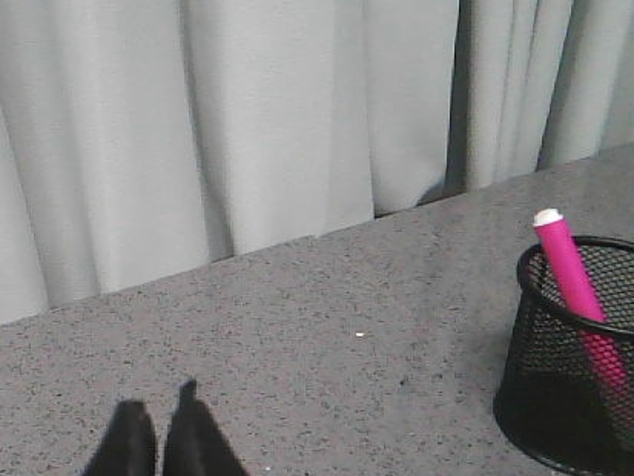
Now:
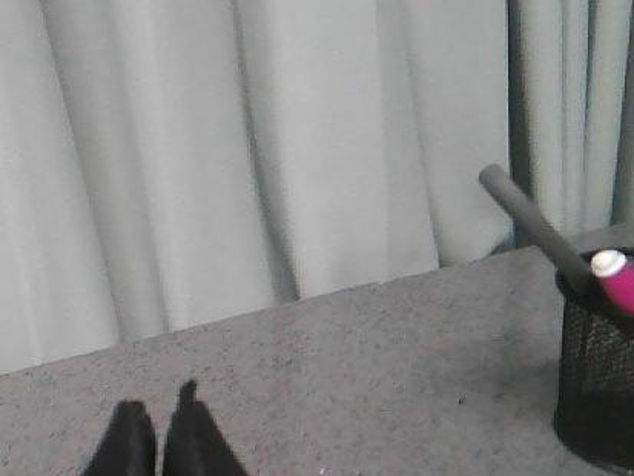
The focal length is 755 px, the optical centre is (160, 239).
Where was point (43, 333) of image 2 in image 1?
out of view
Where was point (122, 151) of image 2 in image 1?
[47, 104]
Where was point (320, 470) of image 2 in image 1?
[266, 467]
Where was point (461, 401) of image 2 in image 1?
[402, 382]
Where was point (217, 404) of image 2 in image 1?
[158, 386]
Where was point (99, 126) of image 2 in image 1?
[21, 76]
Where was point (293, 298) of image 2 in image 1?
[229, 253]
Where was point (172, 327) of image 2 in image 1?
[104, 289]
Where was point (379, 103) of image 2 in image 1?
[329, 53]
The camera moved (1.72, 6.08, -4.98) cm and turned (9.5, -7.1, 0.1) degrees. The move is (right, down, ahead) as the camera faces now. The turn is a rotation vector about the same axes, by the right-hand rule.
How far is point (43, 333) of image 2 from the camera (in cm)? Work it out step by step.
In image 1: out of view, so can't triangulate
Depth by eye ~ 56.8 cm
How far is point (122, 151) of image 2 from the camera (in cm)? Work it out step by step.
In image 1: (47, 104)
Lens distortion: small
Without the rotation = (47, 104) rotated by (-9.5, 7.1, -0.1) degrees = (142, 232)
Disparity in y = 232 - 151 = 81 px
Pixels from centre = 232 - 239 = -7 px
Depth = (focal length * move down - pixels from centre * move ahead) / disparity = (755 * 6.08 - (-7) * (-4.98)) / 81 = (4590.4 - 34.86) / 81 = 4555.54 / 81 = 56.2 cm
